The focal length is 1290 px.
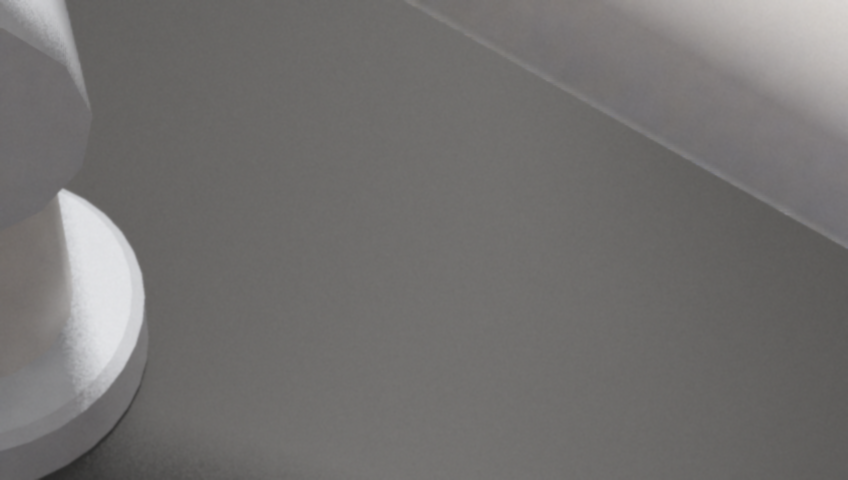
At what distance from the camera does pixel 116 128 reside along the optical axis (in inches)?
20.95

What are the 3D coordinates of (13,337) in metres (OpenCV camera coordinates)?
(-0.130, 0.031, 0.409)

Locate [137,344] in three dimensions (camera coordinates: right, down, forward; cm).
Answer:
(-9.8, 3.6, 44.4)

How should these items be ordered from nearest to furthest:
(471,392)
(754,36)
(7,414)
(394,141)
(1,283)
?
(754,36) → (1,283) → (7,414) → (471,392) → (394,141)

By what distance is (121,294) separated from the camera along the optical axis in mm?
446

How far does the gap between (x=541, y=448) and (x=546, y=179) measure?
12.5cm

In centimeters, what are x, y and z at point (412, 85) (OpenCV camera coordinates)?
(-0.5, -6.8, 56.6)

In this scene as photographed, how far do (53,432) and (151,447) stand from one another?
0.140 ft

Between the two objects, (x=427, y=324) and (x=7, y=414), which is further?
(x=427, y=324)

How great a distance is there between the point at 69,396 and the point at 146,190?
0.387ft

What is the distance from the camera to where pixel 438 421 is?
472 mm

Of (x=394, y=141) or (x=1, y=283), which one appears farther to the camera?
(x=394, y=141)

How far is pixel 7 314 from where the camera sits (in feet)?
1.306

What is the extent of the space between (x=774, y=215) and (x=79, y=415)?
297 mm

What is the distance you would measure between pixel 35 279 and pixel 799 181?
272 mm

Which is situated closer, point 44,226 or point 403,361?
point 44,226

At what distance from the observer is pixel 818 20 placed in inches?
6.68

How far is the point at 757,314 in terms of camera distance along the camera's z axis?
0.517 metres

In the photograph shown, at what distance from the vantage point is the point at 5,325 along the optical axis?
40.1 centimetres

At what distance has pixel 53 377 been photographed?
0.425 metres

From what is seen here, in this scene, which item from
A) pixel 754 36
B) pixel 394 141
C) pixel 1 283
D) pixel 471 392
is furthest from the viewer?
pixel 394 141

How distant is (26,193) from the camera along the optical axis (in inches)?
13.00

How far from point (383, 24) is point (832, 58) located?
0.426 metres
